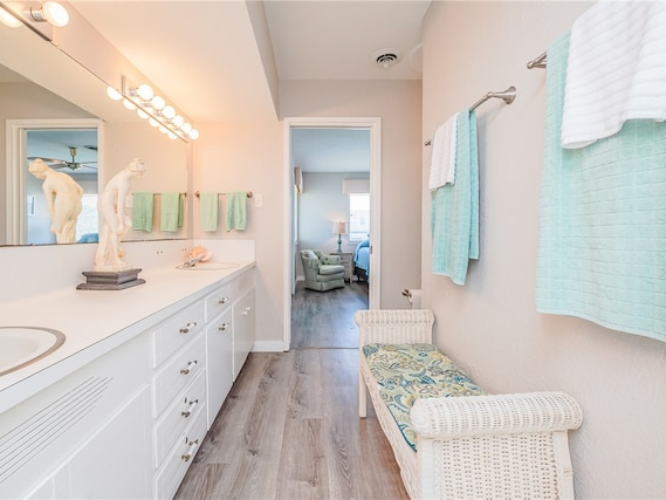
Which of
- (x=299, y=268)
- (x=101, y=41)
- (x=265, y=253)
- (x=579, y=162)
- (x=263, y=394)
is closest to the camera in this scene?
(x=579, y=162)

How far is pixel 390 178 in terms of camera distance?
2.63 metres

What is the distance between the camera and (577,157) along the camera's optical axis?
28.2 inches

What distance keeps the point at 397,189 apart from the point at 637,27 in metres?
2.07

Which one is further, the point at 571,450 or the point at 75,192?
the point at 75,192

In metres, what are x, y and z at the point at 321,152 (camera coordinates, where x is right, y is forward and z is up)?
(-0.21, 5.15, 1.63)

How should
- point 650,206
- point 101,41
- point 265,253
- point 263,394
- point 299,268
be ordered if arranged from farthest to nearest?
point 299,268, point 265,253, point 263,394, point 101,41, point 650,206

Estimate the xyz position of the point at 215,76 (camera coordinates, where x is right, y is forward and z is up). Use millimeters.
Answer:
(-711, 1840, 1046)

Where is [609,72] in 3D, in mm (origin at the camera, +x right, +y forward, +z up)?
(553, 622, 356)

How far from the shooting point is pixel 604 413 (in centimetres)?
73

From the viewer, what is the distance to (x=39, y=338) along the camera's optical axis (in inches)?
28.3

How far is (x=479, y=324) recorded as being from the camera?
1235mm

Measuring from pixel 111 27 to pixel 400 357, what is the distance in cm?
204

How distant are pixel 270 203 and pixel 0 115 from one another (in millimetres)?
1730

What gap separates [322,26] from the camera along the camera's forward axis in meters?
1.96

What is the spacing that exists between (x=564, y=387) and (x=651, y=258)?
43 centimetres

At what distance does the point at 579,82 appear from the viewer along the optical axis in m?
0.68

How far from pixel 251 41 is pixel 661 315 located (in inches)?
70.8

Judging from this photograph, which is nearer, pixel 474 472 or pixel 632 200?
pixel 632 200

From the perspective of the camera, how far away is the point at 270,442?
1507 millimetres

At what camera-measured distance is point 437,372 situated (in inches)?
49.6

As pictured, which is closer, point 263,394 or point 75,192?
point 75,192

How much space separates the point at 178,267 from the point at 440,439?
6.49ft
